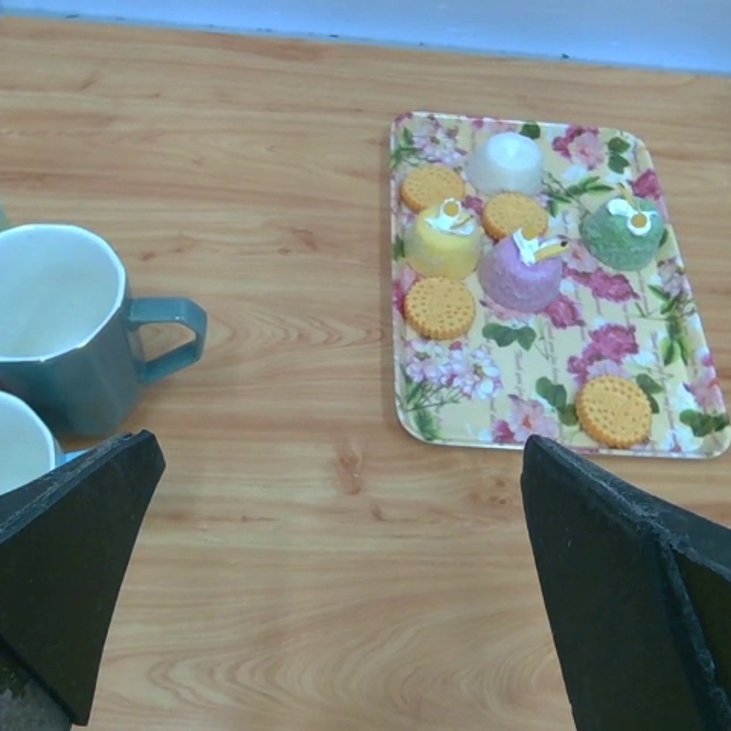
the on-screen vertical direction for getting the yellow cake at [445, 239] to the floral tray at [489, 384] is down
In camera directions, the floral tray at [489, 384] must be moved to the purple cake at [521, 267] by 1.0 in to the right, 3.1 in up and 0.5 in forward.
